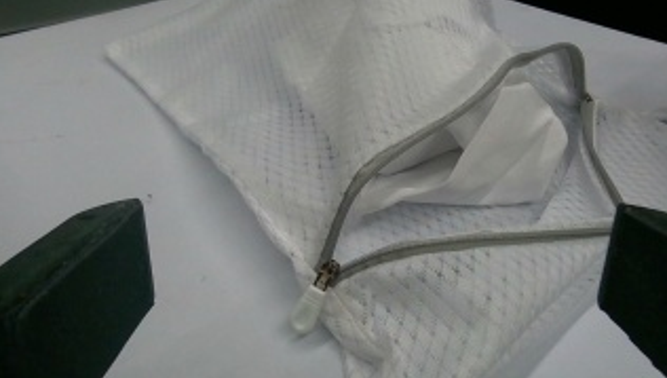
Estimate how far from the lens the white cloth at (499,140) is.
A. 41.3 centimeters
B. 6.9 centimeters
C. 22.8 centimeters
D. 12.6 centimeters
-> C
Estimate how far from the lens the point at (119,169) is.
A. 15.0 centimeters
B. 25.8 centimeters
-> B
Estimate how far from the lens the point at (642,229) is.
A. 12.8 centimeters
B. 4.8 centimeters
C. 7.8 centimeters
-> C
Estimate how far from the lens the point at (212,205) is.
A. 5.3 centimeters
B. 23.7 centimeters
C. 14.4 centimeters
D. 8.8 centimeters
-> B
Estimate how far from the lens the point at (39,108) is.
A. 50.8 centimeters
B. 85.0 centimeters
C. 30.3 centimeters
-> C
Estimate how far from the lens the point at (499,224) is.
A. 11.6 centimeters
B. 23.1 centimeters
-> B
